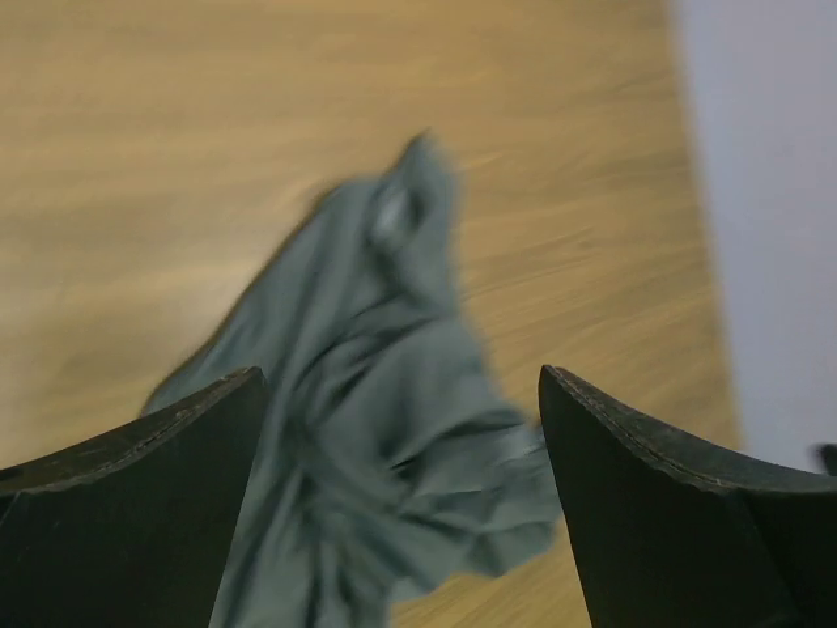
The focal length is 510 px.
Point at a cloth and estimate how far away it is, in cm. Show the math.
Pixel: (399, 478)
Endpoints: (280, 254), (400, 599)
Apparent span = sqrt((400 - 280)**2 + (599 - 254)**2) = 365 px
Real span ~ 22.5 cm
Distance = focal length * real span / apparent span = 510 * 22.5 / 365 = 31.4 cm
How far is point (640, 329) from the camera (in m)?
0.548
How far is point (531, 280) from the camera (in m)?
0.451
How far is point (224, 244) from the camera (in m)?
0.298
